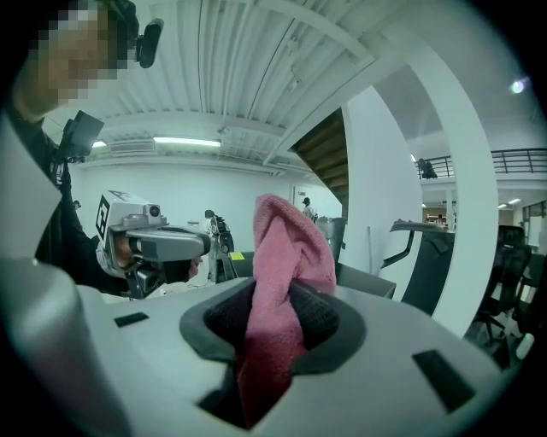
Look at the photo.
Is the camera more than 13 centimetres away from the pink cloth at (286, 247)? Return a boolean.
False

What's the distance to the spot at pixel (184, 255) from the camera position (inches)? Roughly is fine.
5 inches

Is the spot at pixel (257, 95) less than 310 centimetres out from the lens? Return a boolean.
True

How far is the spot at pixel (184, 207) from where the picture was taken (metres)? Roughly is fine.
2.88 metres

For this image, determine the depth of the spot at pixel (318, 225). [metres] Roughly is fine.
2.66 metres

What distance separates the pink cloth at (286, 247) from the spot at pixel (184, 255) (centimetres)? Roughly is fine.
12 centimetres

